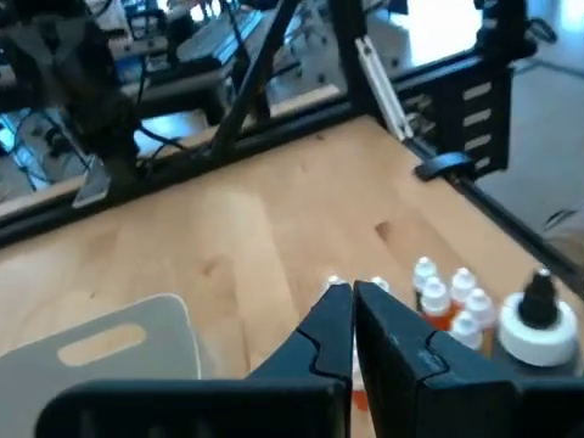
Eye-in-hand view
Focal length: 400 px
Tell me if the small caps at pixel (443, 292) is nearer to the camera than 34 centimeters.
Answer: Yep.
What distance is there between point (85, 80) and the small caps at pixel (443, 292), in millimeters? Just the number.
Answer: 322
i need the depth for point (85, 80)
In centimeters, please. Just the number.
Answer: 33.3
